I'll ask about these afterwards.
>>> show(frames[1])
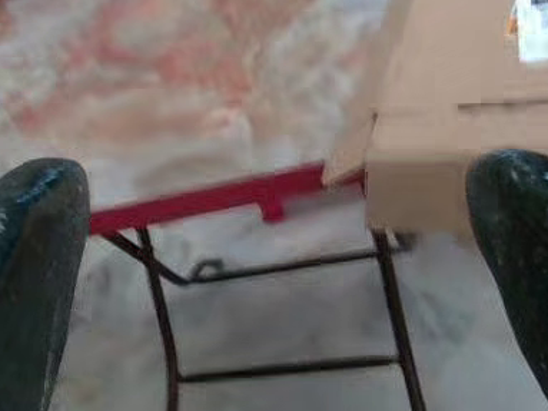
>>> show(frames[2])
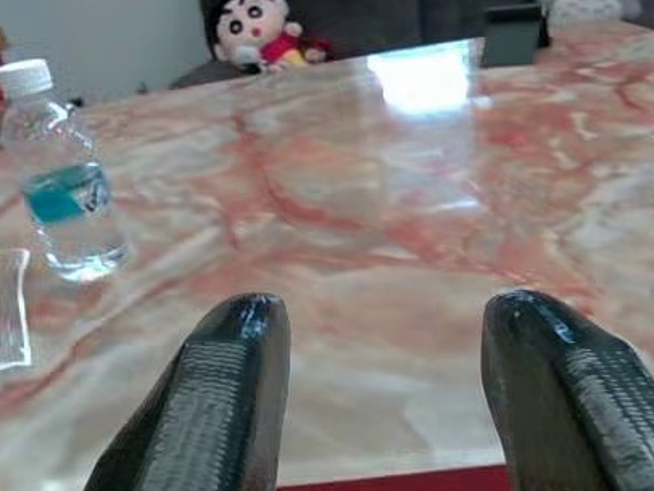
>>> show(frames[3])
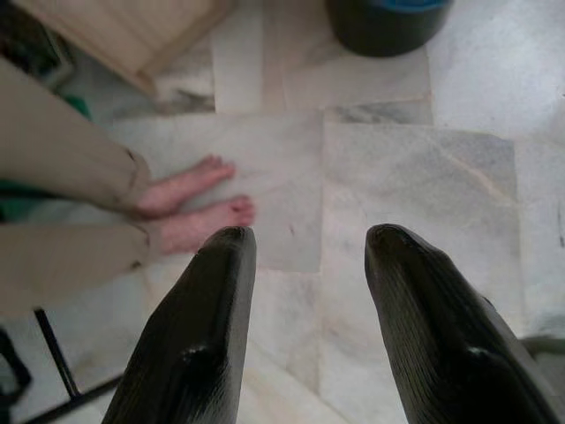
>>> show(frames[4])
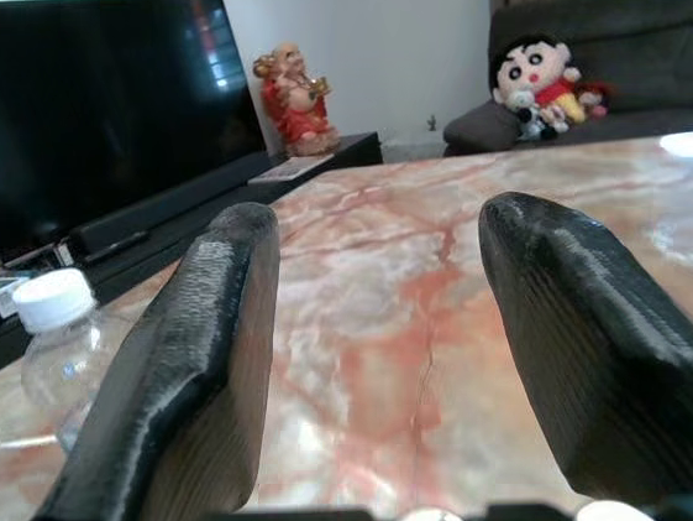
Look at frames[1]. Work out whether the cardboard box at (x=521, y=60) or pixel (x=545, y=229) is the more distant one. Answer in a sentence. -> Comparing the cardboard box at (x=521, y=60) with pixel (x=545, y=229), the object at greater depth is the cardboard box at (x=521, y=60).
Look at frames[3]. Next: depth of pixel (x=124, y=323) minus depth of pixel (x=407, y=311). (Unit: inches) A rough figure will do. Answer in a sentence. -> Relative to pixel (x=407, y=311), pixel (x=124, y=323) is further back by 29 in.
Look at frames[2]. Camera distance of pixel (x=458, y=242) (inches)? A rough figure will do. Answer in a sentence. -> In camera coordinates, pixel (x=458, y=242) has a depth of 15 in.
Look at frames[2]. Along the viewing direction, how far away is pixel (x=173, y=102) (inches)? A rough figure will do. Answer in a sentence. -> The distance from the camera to pixel (x=173, y=102) is 36 in.
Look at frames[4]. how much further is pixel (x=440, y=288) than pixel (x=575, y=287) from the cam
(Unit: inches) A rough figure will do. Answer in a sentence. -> Relative to the camera, pixel (x=440, y=288) is deeper than pixel (x=575, y=287) by 13 in.
